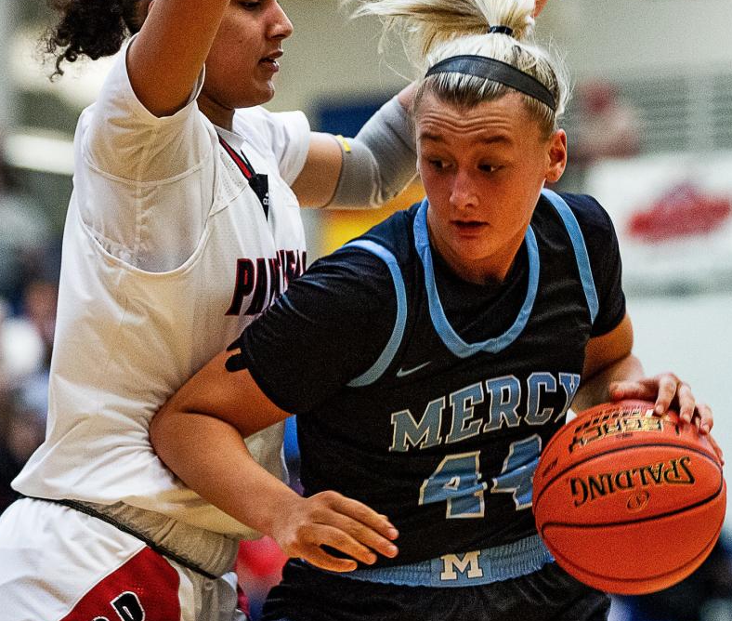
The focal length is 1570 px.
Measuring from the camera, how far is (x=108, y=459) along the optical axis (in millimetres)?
2665

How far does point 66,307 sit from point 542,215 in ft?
2.77

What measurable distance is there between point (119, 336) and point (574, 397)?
2.76 ft

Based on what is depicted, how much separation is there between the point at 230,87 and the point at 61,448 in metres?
0.70

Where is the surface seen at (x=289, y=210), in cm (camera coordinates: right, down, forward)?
(-14, -19, 293)

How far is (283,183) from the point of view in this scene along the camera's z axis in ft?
9.78

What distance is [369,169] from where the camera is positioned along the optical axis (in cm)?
339

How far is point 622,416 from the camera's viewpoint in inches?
103

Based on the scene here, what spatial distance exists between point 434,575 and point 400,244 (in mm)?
563

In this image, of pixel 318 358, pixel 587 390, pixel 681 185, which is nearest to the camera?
pixel 318 358

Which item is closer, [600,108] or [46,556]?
[46,556]

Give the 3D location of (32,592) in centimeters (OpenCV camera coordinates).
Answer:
(-56, 47, 265)

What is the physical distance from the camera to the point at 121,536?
267 centimetres

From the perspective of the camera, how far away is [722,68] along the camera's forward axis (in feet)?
49.1

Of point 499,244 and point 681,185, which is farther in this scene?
point 681,185

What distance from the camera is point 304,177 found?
3314 millimetres

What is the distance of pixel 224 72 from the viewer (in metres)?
2.77

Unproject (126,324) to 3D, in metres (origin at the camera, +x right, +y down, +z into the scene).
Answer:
(-0.40, 0.02, 2.63)

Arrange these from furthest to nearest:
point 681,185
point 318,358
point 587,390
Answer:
point 681,185 → point 587,390 → point 318,358

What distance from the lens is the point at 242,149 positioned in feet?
9.39

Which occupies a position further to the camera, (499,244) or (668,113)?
(668,113)

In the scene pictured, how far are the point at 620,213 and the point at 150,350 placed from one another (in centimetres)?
1136

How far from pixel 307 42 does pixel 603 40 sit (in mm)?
3263
